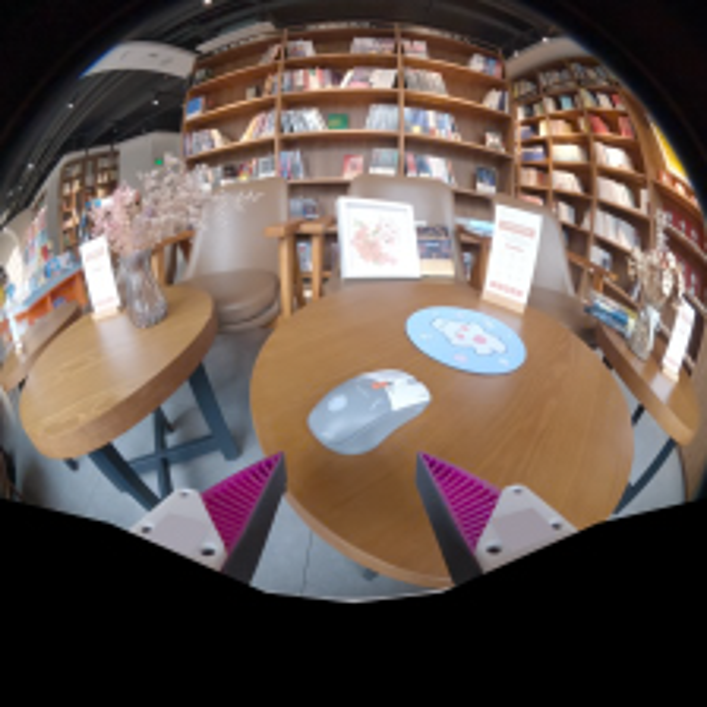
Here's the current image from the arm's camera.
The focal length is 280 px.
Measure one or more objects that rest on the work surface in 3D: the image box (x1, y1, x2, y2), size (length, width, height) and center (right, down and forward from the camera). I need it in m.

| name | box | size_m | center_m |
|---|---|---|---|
| gray computer mouse | [306, 369, 429, 454] | [0.117, 0.056, 0.036] | [0.018, 0.053, 0.261] |

